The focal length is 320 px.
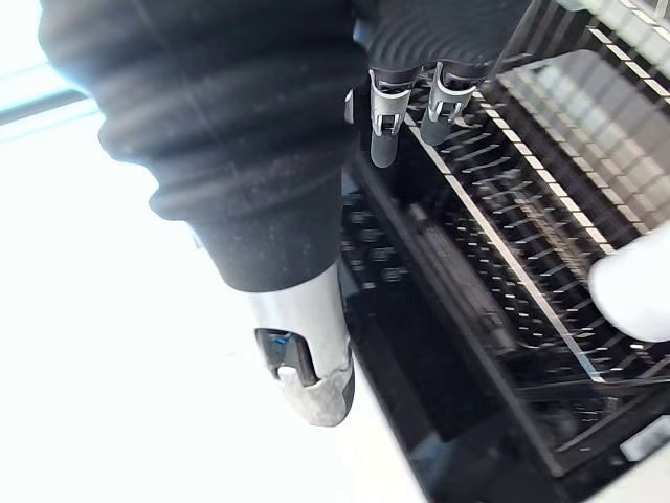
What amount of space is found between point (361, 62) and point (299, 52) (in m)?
0.013

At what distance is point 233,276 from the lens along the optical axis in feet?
0.223

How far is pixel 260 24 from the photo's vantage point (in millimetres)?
46

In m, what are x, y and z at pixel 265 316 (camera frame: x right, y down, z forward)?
(-0.014, 0.012, 0.069)

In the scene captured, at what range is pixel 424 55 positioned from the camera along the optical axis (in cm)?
7.6

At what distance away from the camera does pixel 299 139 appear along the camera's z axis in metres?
0.053

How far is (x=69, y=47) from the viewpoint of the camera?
4.4cm

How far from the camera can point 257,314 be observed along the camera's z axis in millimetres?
70

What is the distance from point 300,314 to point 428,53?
2.71 inches

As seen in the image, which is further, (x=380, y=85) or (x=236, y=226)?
(x=380, y=85)

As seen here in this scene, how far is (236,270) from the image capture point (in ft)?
0.218

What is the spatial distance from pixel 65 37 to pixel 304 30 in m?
0.034

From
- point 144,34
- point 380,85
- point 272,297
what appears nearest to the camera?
point 144,34

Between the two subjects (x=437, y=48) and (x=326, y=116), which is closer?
(x=326, y=116)

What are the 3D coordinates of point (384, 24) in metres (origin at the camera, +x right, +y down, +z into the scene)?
(0.012, -0.049, 0.065)

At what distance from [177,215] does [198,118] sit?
0.062 feet

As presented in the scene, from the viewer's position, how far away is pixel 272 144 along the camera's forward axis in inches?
2.08

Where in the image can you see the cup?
[639,284]
